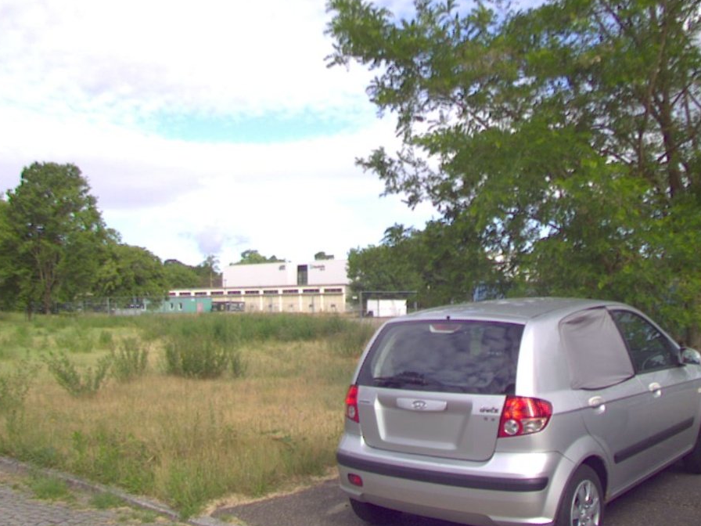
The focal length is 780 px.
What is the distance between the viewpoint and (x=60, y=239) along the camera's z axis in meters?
58.0

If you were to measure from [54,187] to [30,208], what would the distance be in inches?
106

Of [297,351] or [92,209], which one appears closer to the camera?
[297,351]

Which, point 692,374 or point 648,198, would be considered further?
point 648,198

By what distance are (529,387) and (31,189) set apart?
2219 inches

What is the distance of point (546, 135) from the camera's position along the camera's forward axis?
803 cm

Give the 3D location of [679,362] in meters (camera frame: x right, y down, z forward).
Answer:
(2.53, 0.74, 5.88)

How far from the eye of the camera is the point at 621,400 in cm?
472

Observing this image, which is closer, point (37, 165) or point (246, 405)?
point (246, 405)

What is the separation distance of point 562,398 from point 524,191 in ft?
13.1

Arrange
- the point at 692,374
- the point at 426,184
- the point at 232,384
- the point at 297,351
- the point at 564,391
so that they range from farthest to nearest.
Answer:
the point at 297,351, the point at 232,384, the point at 426,184, the point at 692,374, the point at 564,391

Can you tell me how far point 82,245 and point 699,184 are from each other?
49.2 metres

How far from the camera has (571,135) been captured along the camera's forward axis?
8512 mm

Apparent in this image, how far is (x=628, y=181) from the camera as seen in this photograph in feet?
27.4

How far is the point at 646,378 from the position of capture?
5.18 metres

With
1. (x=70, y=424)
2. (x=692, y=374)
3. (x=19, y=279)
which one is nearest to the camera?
(x=692, y=374)

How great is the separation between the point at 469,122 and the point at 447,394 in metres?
5.52

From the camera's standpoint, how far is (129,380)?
1411 cm

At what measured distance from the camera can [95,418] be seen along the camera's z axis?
36.1ft

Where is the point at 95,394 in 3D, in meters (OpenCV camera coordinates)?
(-4.02, 2.03, 12.49)

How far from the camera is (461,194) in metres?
11.1

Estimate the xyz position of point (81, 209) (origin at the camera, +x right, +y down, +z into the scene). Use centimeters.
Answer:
(-1909, -369, 5666)

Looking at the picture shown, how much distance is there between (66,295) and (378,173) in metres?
48.7
